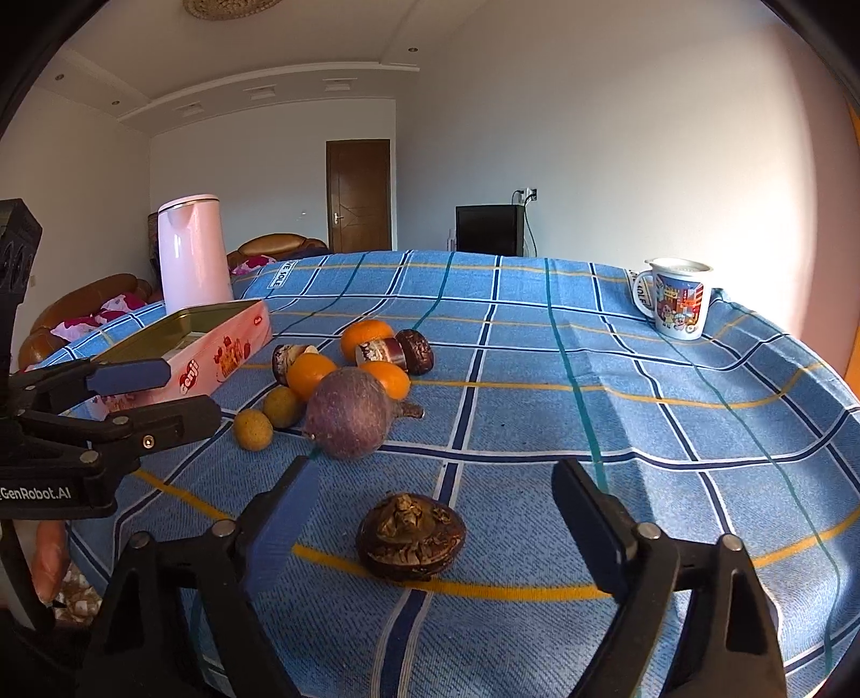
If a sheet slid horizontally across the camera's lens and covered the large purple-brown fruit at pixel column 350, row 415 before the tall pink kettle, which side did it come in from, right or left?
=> right
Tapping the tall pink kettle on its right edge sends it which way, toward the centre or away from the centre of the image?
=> away from the centre
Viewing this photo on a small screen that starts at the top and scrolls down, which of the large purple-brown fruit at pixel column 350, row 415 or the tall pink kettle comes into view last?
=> the large purple-brown fruit
